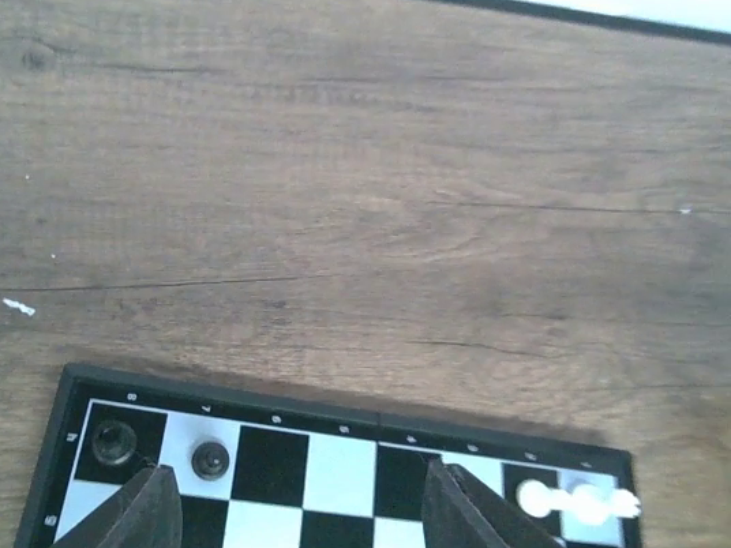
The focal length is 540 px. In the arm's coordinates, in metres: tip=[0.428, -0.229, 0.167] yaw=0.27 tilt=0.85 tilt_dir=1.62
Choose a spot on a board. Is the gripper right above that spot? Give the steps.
Board: pixel (304, 536)
Spot straight below the gripper: (221, 510)
Offset right in the image: about 0.035 m
Offset up in the image: about -0.011 m
Image right, in the arm's axes = (cos(yaw), sin(yaw)) = (cos(0.27), sin(0.27)) = (0.964, 0.267)
Image up, in the arm's axes = (-sin(yaw), cos(yaw)) = (-0.267, 0.964)
Move = offset right * image right + offset up * image up = 0.035 * (0.964, 0.267) + (-0.011) * (-0.267, 0.964) = (0.037, -0.001) m
Goal = tip + move = (0.428, -0.229) + (0.037, -0.001) = (0.465, -0.230) m
Length of the move = sqrt(0.037^2 + (-0.001)^2) = 0.037 m
Lined up (within 0.02 m)? 0.037 >= 0.02, so no
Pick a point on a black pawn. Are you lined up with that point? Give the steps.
Black pawn: pixel (210, 461)
Spot straight below the gripper: (221, 510)
Offset right in the image: about -0.005 m
Offset up in the image: about 0.019 m
Image right, in the arm's axes = (cos(yaw), sin(yaw)) = (cos(0.27), sin(0.27)) = (0.964, 0.267)
Image up, in the arm's axes = (-sin(yaw), cos(yaw)) = (-0.267, 0.964)
Move = offset right * image right + offset up * image up = -0.005 * (0.964, 0.267) + 0.019 * (-0.267, 0.964) = (-0.010, 0.017) m
Goal = tip + move = (0.428, -0.229) + (-0.010, 0.017) = (0.418, -0.212) m
Length of the move = sqrt((-0.010)^2 + 0.017^2) = 0.01972 m
Lined up (within 0.02 m)? 0.01972 < 0.02, so yes
